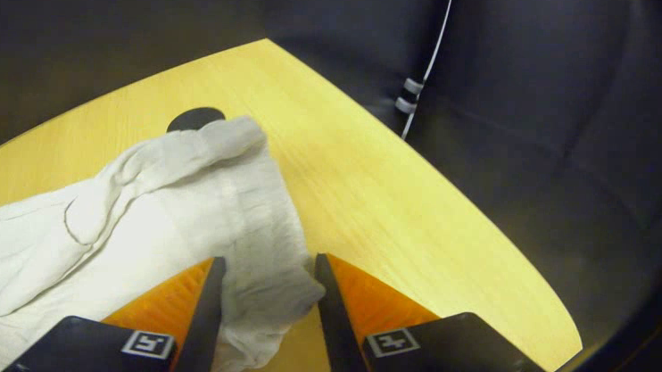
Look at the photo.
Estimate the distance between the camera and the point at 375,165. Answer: Seen from the camera, the point at 375,165 lies at a depth of 20 cm.
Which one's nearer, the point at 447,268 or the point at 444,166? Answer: Of the point at 444,166 and the point at 447,268, the one nearer the lens is the point at 447,268.
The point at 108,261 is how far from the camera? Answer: The range from the camera to the point at 108,261 is 13 cm.
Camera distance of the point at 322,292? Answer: The scene depth at the point at 322,292 is 13 cm.
